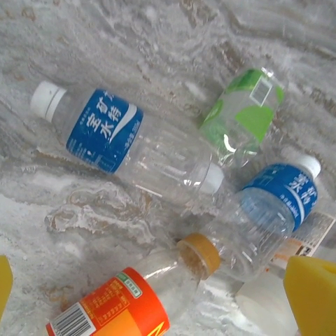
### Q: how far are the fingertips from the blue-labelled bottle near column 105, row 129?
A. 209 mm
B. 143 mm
B

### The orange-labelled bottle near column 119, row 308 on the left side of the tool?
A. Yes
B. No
A

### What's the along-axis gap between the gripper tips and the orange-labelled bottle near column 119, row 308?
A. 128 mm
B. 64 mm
B

